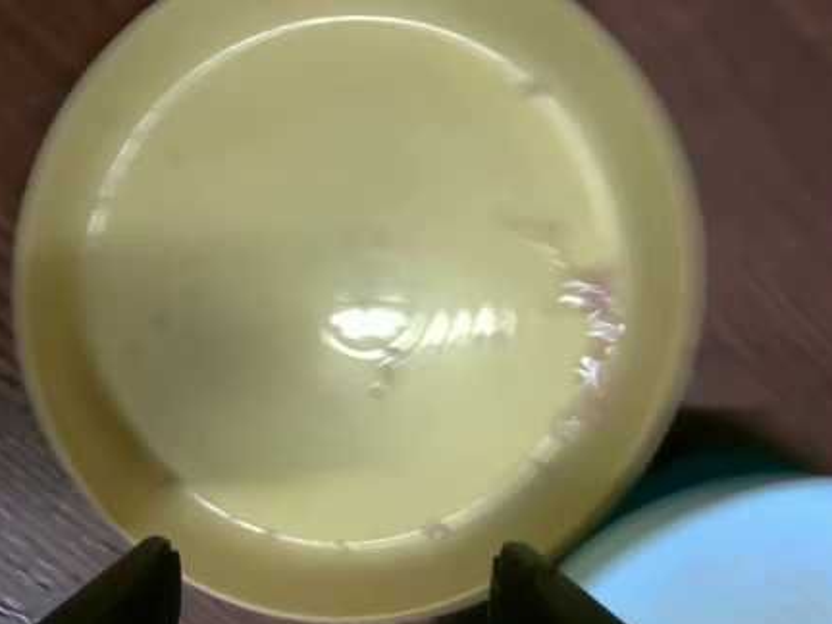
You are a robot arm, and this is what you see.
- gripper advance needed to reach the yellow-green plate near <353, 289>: 10.7 centimetres.
